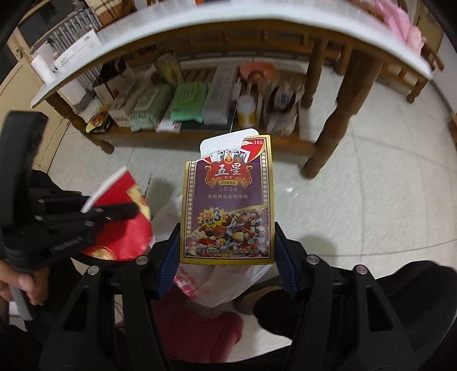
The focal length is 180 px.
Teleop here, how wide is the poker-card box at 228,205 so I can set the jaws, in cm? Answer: 5.6 centimetres.
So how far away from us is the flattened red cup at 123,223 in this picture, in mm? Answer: 159 millimetres.
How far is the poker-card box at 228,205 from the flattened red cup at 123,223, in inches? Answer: 5.0 inches.
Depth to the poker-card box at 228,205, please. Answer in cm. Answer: 10.5 centimetres.
